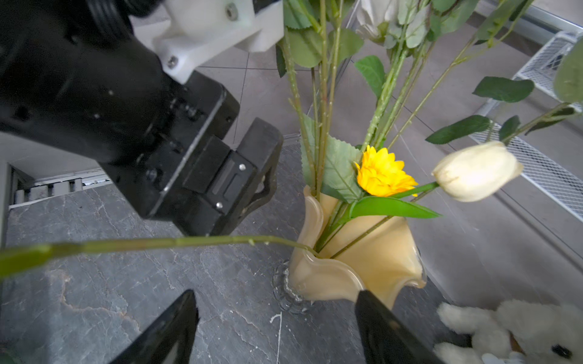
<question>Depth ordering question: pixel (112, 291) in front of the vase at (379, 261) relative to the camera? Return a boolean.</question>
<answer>false</answer>
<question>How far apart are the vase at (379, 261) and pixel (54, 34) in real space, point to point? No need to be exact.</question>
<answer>about 30 cm</answer>
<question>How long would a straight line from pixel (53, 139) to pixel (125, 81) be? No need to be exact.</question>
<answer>about 3 cm</answer>
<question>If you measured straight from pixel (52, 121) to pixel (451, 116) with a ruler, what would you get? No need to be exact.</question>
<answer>about 57 cm</answer>
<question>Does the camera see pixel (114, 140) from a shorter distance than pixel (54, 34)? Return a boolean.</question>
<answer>false</answer>
